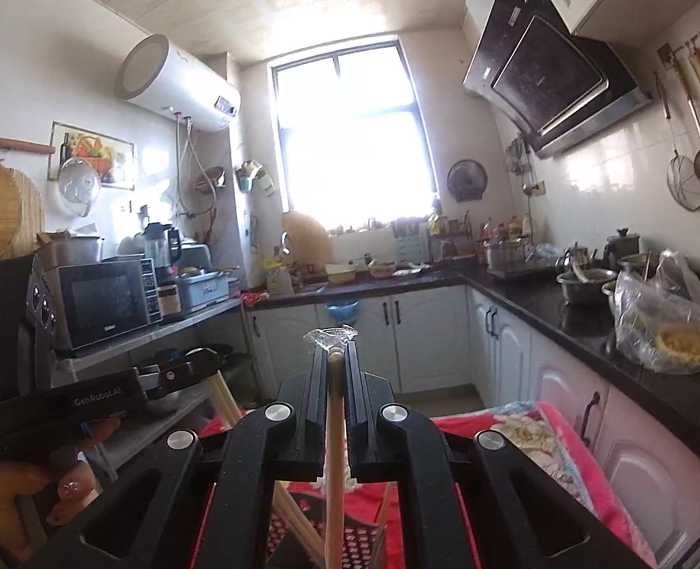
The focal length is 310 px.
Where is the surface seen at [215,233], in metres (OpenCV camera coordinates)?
(-0.918, -0.349, 1.981)

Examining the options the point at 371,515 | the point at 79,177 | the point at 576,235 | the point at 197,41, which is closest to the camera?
the point at 371,515

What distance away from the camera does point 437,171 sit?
2.050 m

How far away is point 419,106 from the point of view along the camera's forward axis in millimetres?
2033

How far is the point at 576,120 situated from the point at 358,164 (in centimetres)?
162.0

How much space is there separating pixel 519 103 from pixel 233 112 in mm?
1761

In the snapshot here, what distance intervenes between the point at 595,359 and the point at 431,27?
2717mm

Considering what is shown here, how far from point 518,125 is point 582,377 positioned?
136.7 cm

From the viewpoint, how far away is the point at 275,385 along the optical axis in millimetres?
1806

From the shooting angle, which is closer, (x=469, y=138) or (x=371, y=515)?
(x=371, y=515)

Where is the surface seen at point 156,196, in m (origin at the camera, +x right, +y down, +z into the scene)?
(-1.135, -0.511, 1.532)

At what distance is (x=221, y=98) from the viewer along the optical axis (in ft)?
5.305

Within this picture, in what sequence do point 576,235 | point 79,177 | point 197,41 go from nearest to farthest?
point 79,177 → point 576,235 → point 197,41

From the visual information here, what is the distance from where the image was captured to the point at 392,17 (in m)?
1.751

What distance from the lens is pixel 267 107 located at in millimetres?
2182

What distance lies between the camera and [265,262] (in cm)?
222.7

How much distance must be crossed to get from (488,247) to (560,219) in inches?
17.95

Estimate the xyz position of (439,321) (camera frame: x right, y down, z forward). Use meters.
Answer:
(0.478, 0.199, 1.621)

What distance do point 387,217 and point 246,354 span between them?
1.336m

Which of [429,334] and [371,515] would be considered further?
[429,334]

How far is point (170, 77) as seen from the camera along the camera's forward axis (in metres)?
1.151

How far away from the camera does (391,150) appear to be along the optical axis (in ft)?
7.140

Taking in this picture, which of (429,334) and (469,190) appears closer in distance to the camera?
(429,334)
